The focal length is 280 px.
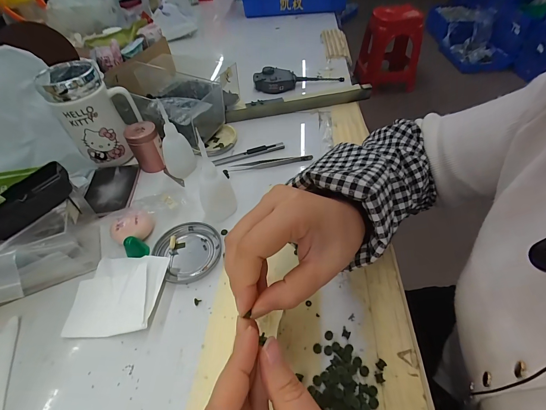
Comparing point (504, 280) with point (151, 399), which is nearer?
point (504, 280)

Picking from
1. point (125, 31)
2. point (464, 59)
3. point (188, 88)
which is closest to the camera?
point (188, 88)

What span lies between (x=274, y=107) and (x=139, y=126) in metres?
0.234

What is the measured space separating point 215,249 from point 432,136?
28.4 cm

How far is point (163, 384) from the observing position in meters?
0.244

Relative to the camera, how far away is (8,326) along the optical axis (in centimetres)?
27.8

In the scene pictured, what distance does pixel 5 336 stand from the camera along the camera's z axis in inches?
10.69

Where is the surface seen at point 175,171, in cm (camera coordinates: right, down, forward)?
(-14.6, -5.0, 41.4)

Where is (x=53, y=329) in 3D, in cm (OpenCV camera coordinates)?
(-22.0, 12.5, 27.9)

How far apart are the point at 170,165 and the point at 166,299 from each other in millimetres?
198

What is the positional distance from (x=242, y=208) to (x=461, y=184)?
0.287 metres

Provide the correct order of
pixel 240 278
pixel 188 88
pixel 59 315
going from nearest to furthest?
1. pixel 240 278
2. pixel 59 315
3. pixel 188 88

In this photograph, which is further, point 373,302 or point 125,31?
point 125,31

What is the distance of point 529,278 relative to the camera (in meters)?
0.191

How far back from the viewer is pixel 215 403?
0.133 m

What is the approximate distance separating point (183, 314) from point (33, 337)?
5.78 inches

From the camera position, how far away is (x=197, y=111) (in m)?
0.454

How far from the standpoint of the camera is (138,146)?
0.404 meters

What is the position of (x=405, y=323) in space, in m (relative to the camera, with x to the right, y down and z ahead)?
(0.127, 0.114, 0.265)

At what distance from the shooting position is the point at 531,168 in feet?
0.685

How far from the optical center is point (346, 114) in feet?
1.658

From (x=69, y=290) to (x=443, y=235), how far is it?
571 mm

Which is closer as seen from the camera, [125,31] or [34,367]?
[34,367]
